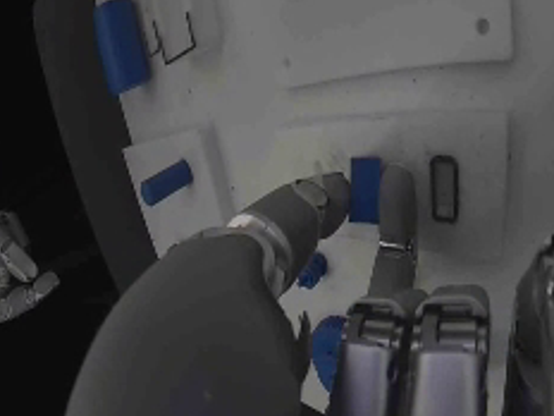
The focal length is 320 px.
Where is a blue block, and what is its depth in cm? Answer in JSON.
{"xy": [115, 22], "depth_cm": 19.7}
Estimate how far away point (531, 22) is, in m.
0.090
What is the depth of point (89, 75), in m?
0.334
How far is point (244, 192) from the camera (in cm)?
22.5
